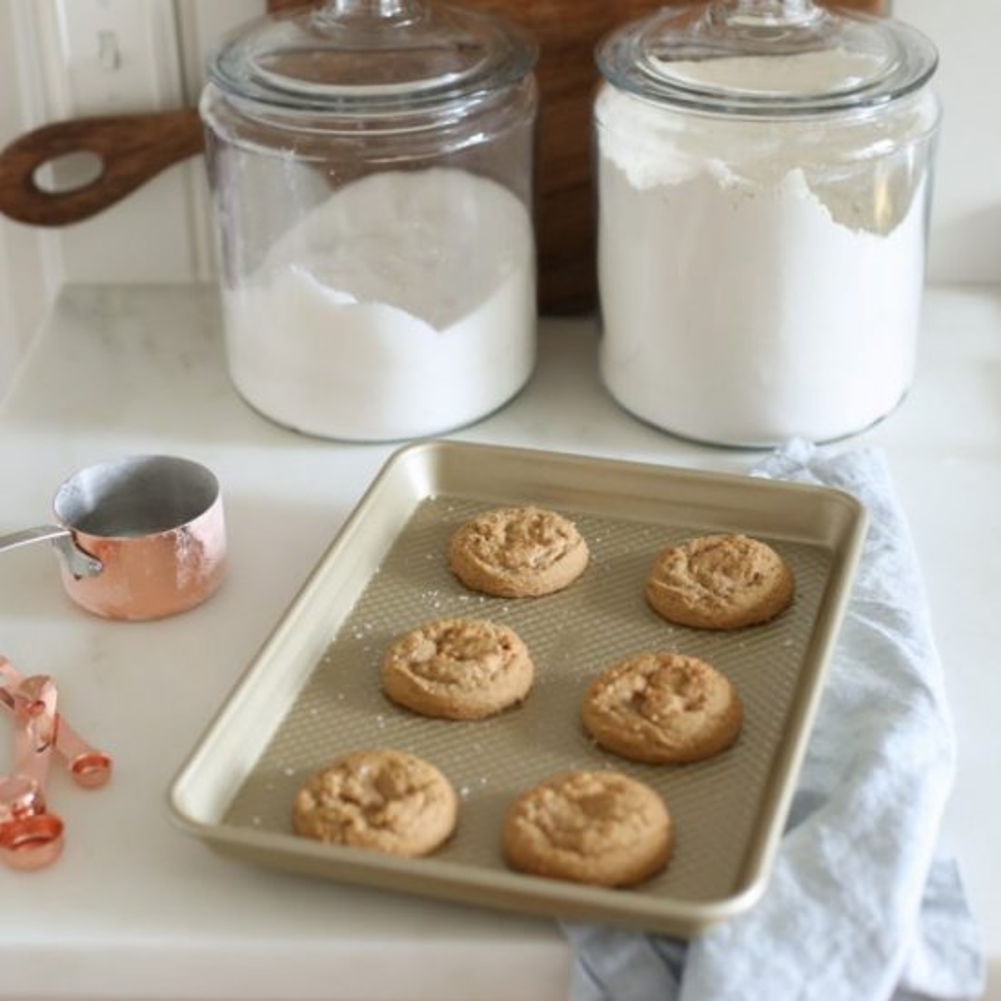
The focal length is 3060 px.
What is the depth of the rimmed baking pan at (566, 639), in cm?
143.5
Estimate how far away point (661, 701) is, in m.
1.39
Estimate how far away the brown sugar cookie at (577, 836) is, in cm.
132.1
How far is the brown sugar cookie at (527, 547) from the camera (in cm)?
150.9
